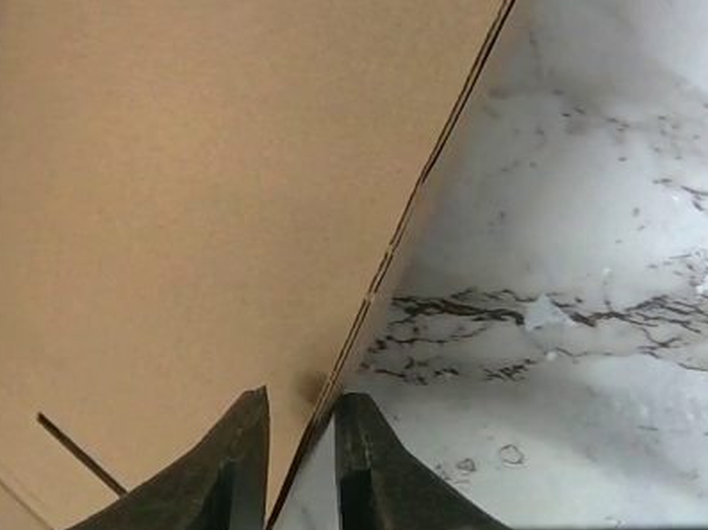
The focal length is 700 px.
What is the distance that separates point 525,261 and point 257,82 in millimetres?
72

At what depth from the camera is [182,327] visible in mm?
186

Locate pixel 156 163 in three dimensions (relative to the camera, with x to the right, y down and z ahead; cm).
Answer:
(-5.0, -2.5, 17.7)

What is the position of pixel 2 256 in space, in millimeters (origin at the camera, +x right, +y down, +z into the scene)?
(-107, -3, 210)

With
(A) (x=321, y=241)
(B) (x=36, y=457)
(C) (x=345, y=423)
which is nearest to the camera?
(C) (x=345, y=423)

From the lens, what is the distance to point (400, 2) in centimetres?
14.2

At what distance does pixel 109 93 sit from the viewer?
0.585 feet

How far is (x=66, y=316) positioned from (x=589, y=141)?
0.493 feet

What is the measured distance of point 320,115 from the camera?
15.5 centimetres

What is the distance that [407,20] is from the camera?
143 millimetres

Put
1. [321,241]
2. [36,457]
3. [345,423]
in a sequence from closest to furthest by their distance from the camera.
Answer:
1. [345,423]
2. [321,241]
3. [36,457]

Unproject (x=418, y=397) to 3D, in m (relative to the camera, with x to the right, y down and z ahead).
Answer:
(0.016, 0.034, 0.177)

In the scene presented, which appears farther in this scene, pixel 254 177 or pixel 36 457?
pixel 36 457

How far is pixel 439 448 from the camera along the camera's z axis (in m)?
0.178

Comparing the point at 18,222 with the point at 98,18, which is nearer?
the point at 98,18

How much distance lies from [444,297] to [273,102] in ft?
0.196

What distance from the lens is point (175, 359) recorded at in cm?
19.0

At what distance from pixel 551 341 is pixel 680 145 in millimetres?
49

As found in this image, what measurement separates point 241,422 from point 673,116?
103 mm

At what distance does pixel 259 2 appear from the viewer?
0.155 metres

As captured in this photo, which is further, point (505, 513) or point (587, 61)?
point (505, 513)

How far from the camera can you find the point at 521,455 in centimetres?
17.1

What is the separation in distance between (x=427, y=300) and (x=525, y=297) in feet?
0.076
